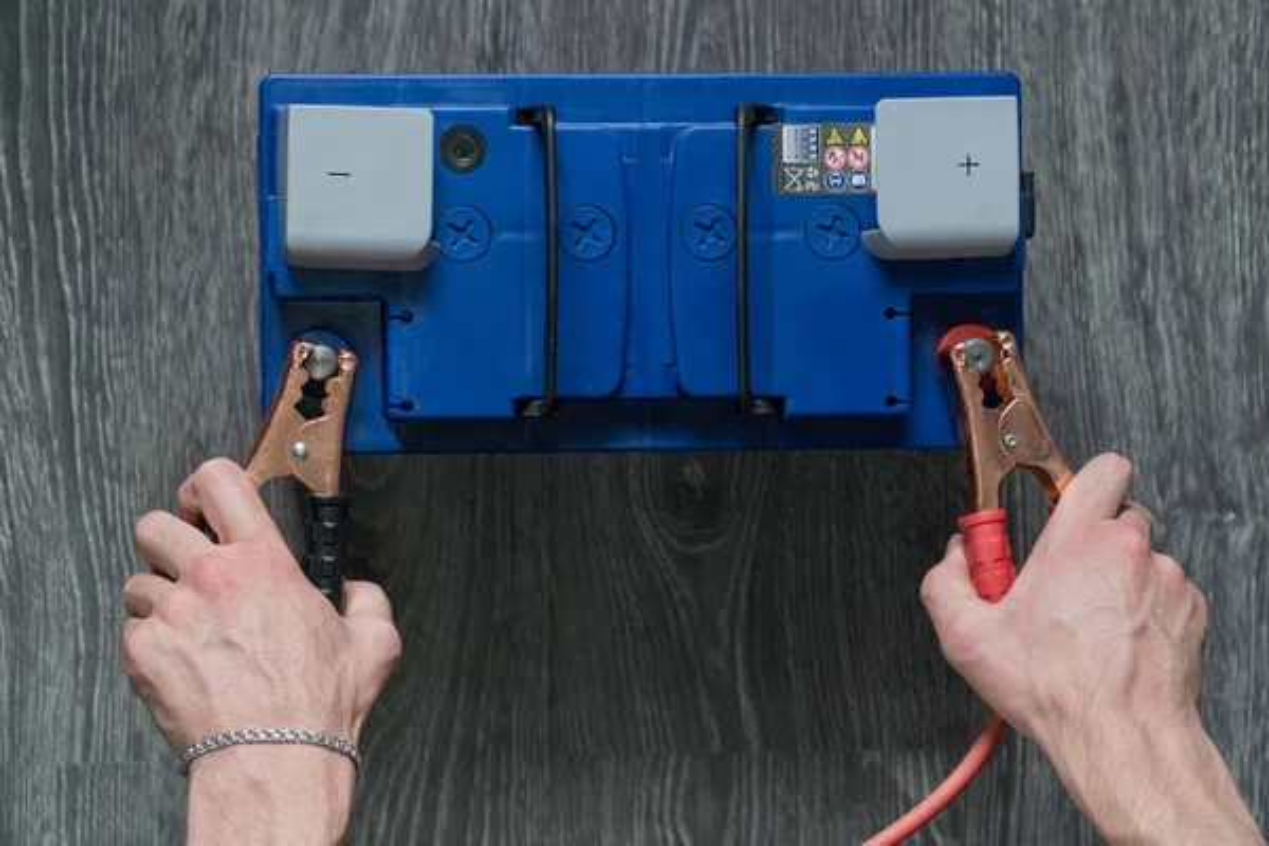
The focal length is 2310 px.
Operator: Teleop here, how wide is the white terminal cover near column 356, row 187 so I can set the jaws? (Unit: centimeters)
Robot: 6.9 centimeters or so.
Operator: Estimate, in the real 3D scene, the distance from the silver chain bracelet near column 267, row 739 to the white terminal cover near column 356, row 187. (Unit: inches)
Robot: ~10.0 inches
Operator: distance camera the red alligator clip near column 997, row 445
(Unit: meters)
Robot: The red alligator clip near column 997, row 445 sits about 1.062 meters away.
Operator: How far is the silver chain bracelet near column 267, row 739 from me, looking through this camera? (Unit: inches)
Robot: Looks like 38.0 inches.
